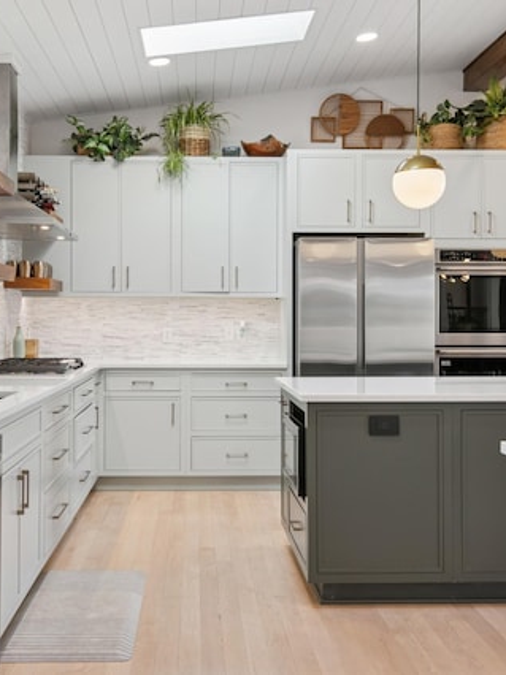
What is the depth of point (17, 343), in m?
5.20
